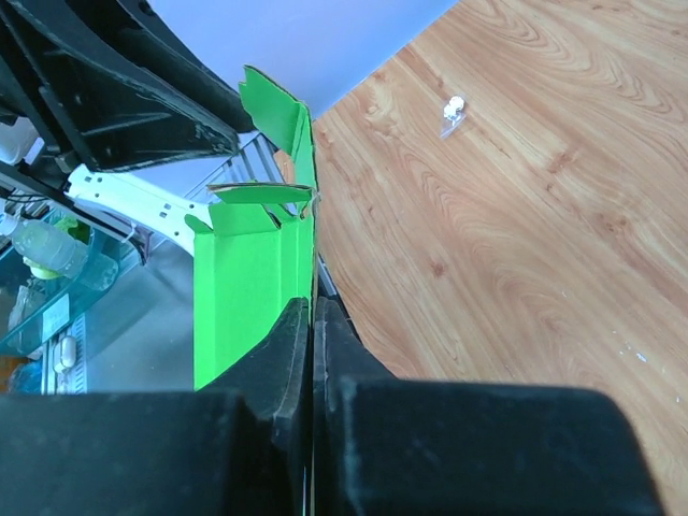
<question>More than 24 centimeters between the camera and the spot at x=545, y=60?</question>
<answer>yes</answer>
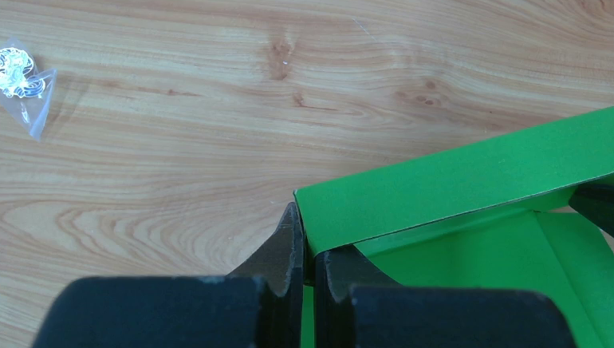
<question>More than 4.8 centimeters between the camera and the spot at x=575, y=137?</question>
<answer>yes</answer>
